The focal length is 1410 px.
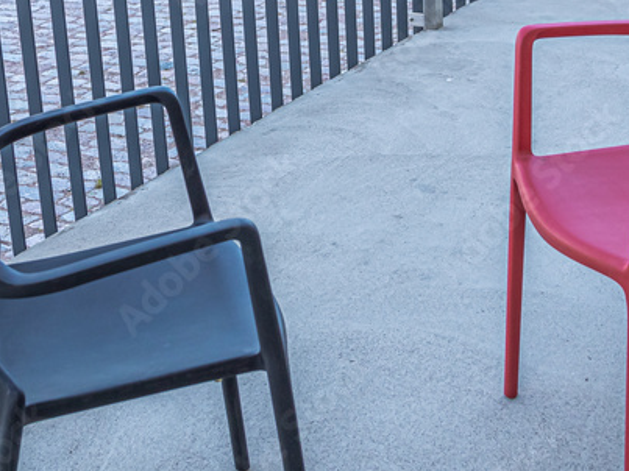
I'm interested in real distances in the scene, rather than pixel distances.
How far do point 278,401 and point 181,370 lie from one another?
128 mm

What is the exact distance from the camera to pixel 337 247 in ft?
10.6

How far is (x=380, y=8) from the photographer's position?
4674 mm

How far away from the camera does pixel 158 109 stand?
3708mm

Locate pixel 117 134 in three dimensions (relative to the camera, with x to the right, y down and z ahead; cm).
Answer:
(-60, -31, 429)

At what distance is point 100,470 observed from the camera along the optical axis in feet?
7.89

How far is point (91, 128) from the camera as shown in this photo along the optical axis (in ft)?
13.9

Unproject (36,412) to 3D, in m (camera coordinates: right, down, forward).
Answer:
(-0.33, 0.21, 1.68)

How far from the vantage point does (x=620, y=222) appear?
2.16 m

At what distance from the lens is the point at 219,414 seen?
255 cm

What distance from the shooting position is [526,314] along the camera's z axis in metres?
2.87

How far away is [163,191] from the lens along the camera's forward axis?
358cm

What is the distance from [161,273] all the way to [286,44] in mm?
3004

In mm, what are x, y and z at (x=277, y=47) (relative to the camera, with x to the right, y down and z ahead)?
(-107, -538, 4030)
